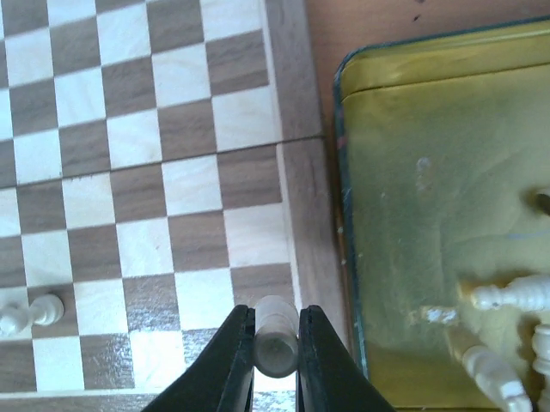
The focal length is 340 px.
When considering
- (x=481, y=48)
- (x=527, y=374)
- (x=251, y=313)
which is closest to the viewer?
(x=251, y=313)

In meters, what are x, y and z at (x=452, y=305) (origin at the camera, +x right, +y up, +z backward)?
(0.091, -0.052, -0.170)

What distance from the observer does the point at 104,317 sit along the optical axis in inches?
7.13

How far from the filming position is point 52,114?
18.9 centimetres

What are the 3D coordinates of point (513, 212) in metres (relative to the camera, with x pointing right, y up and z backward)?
(0.119, -0.004, -0.166)

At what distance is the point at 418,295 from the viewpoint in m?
0.173

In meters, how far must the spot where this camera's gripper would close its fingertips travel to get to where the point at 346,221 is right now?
0.054

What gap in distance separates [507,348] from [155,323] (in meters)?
0.179

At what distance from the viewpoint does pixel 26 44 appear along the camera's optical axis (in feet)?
0.633

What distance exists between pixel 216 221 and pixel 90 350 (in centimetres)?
10.2

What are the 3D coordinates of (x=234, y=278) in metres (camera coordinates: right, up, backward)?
(-0.020, -0.037, -0.169)

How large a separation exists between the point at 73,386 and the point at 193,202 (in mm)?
124

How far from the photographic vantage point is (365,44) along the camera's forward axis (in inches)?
7.19

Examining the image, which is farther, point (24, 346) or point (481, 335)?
point (24, 346)

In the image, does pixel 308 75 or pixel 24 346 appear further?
pixel 24 346

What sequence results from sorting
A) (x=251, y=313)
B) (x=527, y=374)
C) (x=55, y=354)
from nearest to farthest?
(x=251, y=313), (x=527, y=374), (x=55, y=354)

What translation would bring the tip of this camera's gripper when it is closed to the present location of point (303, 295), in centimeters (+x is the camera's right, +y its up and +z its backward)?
(1.3, -1.1, -6.7)

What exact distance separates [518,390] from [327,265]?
0.089 meters

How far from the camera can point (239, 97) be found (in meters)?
0.169

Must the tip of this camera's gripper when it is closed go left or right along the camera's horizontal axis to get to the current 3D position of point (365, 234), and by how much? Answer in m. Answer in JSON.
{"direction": "right", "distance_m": 0.047}

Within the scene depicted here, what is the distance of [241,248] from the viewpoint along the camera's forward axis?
16.8 centimetres

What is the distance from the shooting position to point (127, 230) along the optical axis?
7.06 inches

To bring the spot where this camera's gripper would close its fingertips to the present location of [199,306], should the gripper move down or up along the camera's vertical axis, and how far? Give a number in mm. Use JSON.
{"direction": "down", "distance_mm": 20}

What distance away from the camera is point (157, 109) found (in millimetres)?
177

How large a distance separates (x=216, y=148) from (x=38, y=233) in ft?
0.380

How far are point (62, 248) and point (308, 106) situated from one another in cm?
15.5

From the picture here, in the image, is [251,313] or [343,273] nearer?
[251,313]
